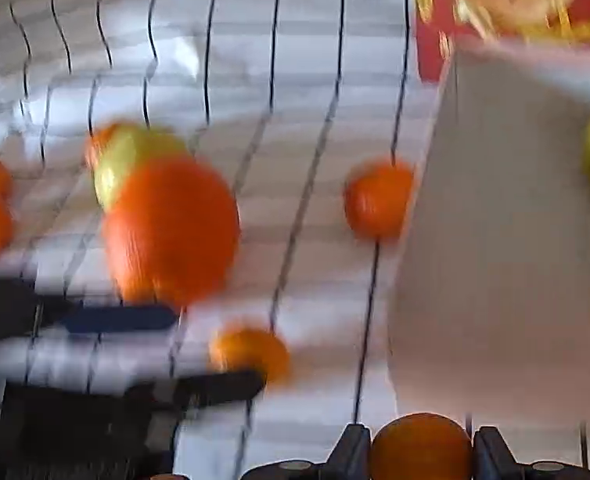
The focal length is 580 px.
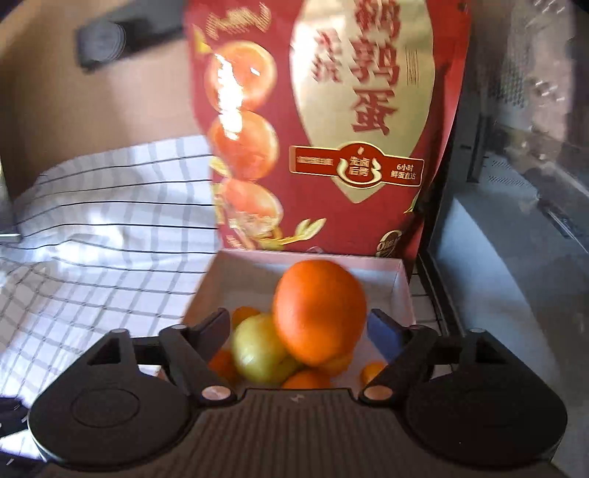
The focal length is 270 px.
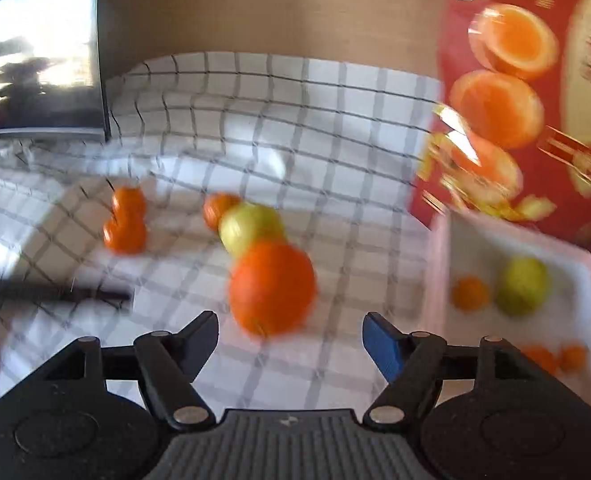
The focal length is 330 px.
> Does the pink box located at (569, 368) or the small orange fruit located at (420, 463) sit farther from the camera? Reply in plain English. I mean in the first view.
From the camera's viewpoint, the farther of the pink box located at (569, 368) and the small orange fruit located at (420, 463) is the pink box.
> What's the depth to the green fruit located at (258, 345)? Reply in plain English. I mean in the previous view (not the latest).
Seen from the camera, the green fruit located at (258, 345) lies at a depth of 20.3 cm.
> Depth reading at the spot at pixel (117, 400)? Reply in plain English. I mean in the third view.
In camera coordinates, the spot at pixel (117, 400) has a depth of 5.4 cm.
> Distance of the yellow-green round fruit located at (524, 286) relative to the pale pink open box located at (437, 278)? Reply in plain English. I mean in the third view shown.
The pale pink open box located at (437, 278) and the yellow-green round fruit located at (524, 286) sit about 10.2 cm from each other.
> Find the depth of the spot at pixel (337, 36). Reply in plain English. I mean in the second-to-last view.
The spot at pixel (337, 36) is at a depth of 16.9 cm.
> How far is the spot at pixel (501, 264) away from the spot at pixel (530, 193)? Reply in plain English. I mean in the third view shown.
The segment joining the spot at pixel (501, 264) and the spot at pixel (530, 193) has a length of 8.3 cm.
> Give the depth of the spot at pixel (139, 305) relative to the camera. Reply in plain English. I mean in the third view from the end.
The z-distance from the camera to the spot at pixel (139, 305) is 23.1 cm.
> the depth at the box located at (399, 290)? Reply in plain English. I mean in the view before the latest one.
The depth at the box located at (399, 290) is 25.8 cm.
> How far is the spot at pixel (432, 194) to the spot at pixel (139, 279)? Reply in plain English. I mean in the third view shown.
The real-world distance between the spot at pixel (432, 194) and the spot at pixel (139, 279) is approximately 33.1 cm.
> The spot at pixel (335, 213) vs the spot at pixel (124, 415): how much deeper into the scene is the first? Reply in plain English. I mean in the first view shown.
The camera's distance to the spot at pixel (335, 213) is greater than its distance to the spot at pixel (124, 415) by 17.8 cm.
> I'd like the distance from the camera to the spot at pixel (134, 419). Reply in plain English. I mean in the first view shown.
From where the picture was taken, the spot at pixel (134, 419) is about 14.9 cm away.
